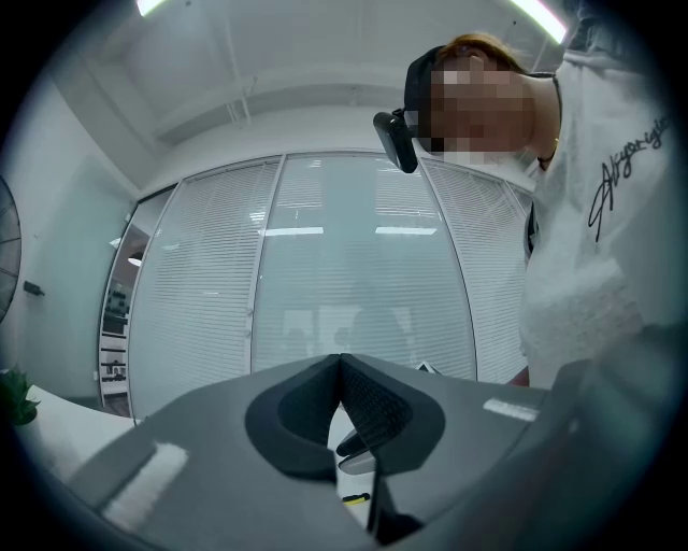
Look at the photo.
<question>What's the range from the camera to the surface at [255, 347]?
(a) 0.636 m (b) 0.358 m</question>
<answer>a</answer>
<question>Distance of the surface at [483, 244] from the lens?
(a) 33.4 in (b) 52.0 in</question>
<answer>a</answer>
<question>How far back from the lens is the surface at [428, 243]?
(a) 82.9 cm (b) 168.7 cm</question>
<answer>a</answer>
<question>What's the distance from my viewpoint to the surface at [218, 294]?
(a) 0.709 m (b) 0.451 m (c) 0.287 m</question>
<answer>a</answer>
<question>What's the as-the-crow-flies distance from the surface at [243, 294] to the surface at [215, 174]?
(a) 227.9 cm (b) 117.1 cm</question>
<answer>b</answer>
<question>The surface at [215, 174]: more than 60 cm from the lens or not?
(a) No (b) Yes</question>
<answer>b</answer>
